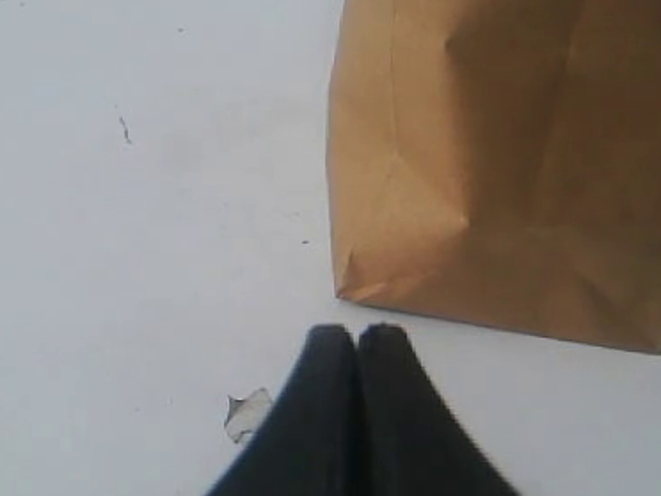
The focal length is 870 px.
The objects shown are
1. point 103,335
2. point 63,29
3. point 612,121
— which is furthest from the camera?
point 63,29

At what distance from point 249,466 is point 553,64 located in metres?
0.231

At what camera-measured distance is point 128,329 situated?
35.9 cm

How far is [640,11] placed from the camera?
27.0cm

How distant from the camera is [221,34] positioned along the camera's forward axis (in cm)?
60.8

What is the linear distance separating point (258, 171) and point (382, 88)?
16.3cm

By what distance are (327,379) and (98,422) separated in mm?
239

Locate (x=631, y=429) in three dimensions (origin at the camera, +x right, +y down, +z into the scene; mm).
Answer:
(112, 67, 336)

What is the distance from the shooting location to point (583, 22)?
10.76 inches

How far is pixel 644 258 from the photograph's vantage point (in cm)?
33.4

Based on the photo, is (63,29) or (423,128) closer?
(423,128)

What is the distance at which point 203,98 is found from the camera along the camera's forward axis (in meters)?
0.526

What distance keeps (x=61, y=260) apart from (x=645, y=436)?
0.822 feet

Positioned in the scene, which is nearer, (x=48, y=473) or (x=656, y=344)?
(x=48, y=473)

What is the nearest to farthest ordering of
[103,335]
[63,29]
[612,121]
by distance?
[612,121] < [103,335] < [63,29]

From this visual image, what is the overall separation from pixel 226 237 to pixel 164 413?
0.109m

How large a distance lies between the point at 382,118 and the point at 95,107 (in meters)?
0.246

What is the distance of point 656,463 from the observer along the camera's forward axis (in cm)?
32.4

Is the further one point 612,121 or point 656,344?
point 656,344

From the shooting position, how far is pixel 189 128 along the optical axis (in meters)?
0.494

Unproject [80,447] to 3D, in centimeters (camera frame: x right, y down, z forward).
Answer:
(-8.5, 6.7, 31.1)

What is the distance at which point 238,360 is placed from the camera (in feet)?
1.149

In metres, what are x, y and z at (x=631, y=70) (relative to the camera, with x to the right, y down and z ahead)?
(0.099, -0.058, 0.283)
